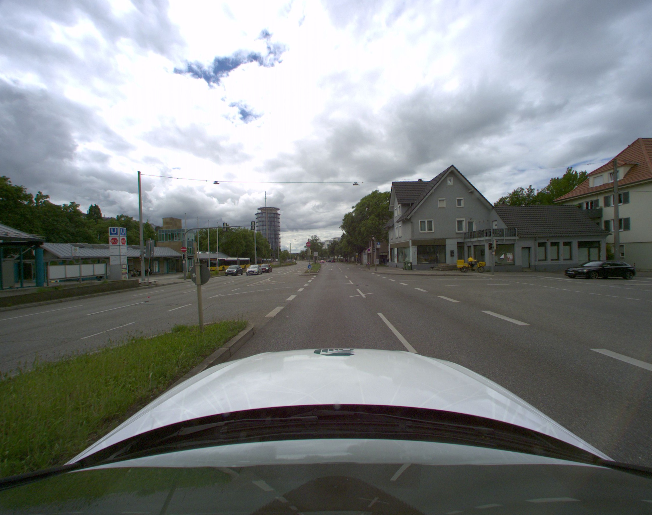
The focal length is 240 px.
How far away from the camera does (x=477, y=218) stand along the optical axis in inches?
1127

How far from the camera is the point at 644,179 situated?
80.5ft

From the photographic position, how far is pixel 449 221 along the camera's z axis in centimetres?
2863

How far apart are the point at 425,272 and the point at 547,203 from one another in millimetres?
24911

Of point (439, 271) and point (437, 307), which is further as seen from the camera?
point (439, 271)

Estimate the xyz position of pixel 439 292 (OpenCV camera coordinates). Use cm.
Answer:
(492, 163, 1099)

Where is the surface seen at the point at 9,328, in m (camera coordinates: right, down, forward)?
(-9.23, 2.05, 7.01)

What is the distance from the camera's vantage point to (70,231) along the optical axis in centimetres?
4352

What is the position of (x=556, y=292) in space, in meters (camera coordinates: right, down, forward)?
(10.62, 1.68, 11.46)

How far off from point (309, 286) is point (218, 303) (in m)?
6.60

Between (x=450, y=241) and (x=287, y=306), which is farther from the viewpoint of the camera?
(x=450, y=241)

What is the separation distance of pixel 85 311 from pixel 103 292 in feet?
28.5

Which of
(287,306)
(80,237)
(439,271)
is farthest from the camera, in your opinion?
(80,237)

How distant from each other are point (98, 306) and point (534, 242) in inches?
1327

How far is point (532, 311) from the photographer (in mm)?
6829

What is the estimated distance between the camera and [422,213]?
2864 cm

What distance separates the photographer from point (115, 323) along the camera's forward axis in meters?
6.76

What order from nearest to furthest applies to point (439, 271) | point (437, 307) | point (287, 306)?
point (437, 307) → point (287, 306) → point (439, 271)

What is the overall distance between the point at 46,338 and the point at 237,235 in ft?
237

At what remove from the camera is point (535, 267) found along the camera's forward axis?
24506mm

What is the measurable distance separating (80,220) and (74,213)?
2.22 m

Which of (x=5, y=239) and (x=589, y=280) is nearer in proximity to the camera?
(x=5, y=239)

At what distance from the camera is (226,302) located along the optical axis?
9.81m
